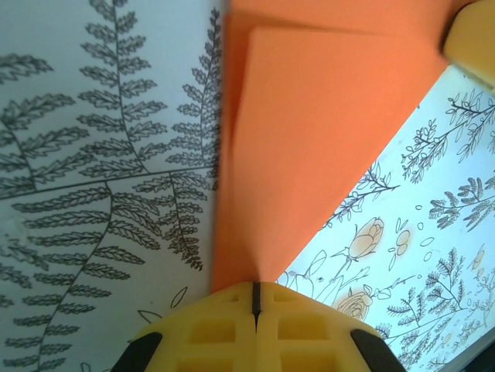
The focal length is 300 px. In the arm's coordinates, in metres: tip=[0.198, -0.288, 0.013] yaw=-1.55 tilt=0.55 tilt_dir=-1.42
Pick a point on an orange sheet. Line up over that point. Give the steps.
Orange sheet: pixel (327, 77)
Where the gripper would land: (252, 293)
Gap right in the image: about 0.022 m
Gap up in the image: about 0.064 m
Image right, in the arm's axes = (cos(yaw), sin(yaw)) = (cos(-1.55), sin(-1.55)) = (0.021, -1.000)
Image up, in the arm's axes = (-sin(yaw), cos(yaw)) = (1.000, 0.021)
Move = gap right * image right + gap up * image up = 0.022 * (0.021, -1.000) + 0.064 * (1.000, 0.021) = (0.064, -0.021) m
New position = tip + move = (0.198, -0.288) + (0.064, -0.021) = (0.262, -0.309) m
Distance to move = sqrt(0.064^2 + (-0.021)^2) = 0.067 m
Lined up to begin with (within 0.02 m)? 0.067 >= 0.02, so no
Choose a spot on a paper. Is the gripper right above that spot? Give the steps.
Paper: pixel (401, 259)
Where the gripper would land: (252, 293)
Gap right in the image: about 0.079 m
Gap up in the image: about -0.017 m (as if seen from straight overhead; perspective puts the point's pixel above the landing spot)
Image right, in the arm's axes = (cos(yaw), sin(yaw)) = (cos(-1.55), sin(-1.55)) = (0.021, -1.000)
Image up, in the arm's axes = (-sin(yaw), cos(yaw)) = (1.000, 0.021)
Move = gap right * image right + gap up * image up = 0.079 * (0.021, -1.000) + (-0.017) * (1.000, 0.021) = (-0.015, -0.079) m
New position = tip + move = (0.198, -0.288) + (-0.015, -0.079) = (0.183, -0.367) m
Distance to move = sqrt((-0.015)^2 + (-0.079)^2) = 0.080 m
Lined up (within 0.02 m)? 0.080 >= 0.02, so no
